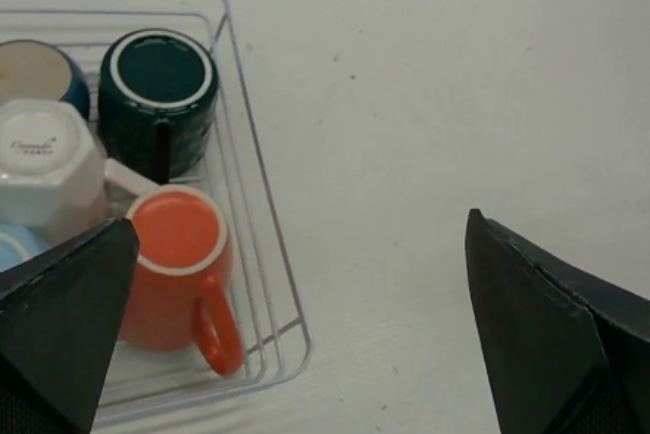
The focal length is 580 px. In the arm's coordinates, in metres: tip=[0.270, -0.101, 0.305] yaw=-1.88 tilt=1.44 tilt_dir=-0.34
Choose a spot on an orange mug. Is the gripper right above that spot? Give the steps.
Orange mug: at (177, 306)
Where the gripper would land: (196, 424)
Gap right in the picture ≈ -0.024 m
Gap up in the picture ≈ 0.047 m
Picture right, in the arm's axes = (cos(yaw), sin(yaw)) = (cos(-1.88), sin(-1.88)) = (-0.304, -0.953)
Picture up, in the arm's axes = (-sin(yaw), cos(yaw)) = (0.953, -0.304)
Move = gap right · picture right + gap up · picture up = -0.024 · (-0.304, -0.953) + 0.047 · (0.953, -0.304) = (0.052, 0.009) m
Target = tip + move = (0.270, -0.101) + (0.052, 0.009) = (0.322, -0.092) m
Length of the move = √(0.052² + 0.009²) = 0.053 m
Lined up (within 0.02 m)? 0.053 ≥ 0.02, so no
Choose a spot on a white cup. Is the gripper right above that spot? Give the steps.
White cup: at (37, 174)
Where the gripper would land: (196, 424)
Gap right in the picture ≈ -0.108 m
Gap up in the picture ≈ 0.098 m
Picture right, in the arm's axes = (cos(yaw), sin(yaw)) = (cos(-1.88), sin(-1.88)) = (-0.304, -0.953)
Picture up, in the arm's axes = (-sin(yaw), cos(yaw)) = (0.953, -0.304)
Move = gap right · picture right + gap up · picture up = -0.108 · (-0.304, -0.953) + 0.098 · (0.953, -0.304) = (0.126, 0.073) m
Target = tip + move = (0.270, -0.101) + (0.126, 0.073) = (0.396, -0.028) m
Length of the move = √(0.126² + 0.073²) = 0.146 m
Lined up (within 0.02 m)? 0.146 ≥ 0.02, so no
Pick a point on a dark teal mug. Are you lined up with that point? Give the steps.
Dark teal mug: at (158, 96)
Where the gripper would land: (196, 424)
Gap right in the picture ≈ -0.057 m
Gap up in the picture ≈ 0.184 m
Picture right, in the arm's axes = (cos(yaw), sin(yaw)) = (cos(-1.88), sin(-1.88)) = (-0.304, -0.953)
Picture up, in the arm's axes = (-sin(yaw), cos(yaw)) = (0.953, -0.304)
Move = gap right · picture right + gap up · picture up = -0.057 · (-0.304, -0.953) + 0.184 · (0.953, -0.304) = (0.193, -0.002) m
Target = tip + move = (0.270, -0.101) + (0.193, -0.002) = (0.463, -0.103) m
Length of the move = √(0.193² + (-0.002)²) = 0.193 m
Lined up (within 0.02 m)? 0.193 ≥ 0.02, so no
